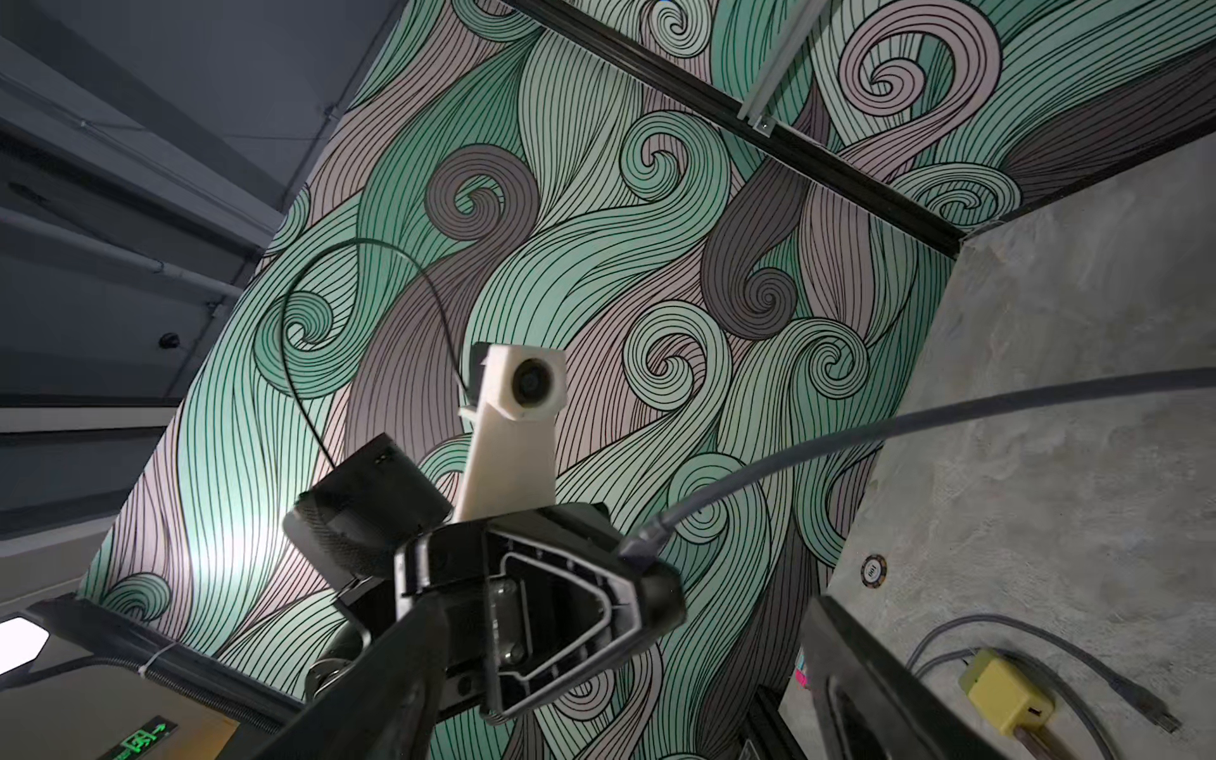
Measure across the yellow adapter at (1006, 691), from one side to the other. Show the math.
Actual span ≈ 4.3 cm
Edges: (983, 716), (1022, 675)
Apparent span = √((1022 - 983)² + (716 - 675)²) = 57 px
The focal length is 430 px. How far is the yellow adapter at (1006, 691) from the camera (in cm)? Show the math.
Distance from the camera = focal length · actual span / apparent span = 430 · 4.3 / 57 = 32.4 cm
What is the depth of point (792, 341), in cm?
66.7
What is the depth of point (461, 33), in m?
0.660
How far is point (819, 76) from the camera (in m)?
0.558
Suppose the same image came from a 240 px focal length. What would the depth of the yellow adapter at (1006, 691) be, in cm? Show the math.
Distance from the camera = focal length · actual span / apparent span = 240 · 4.3 / 57 = 18.1 cm
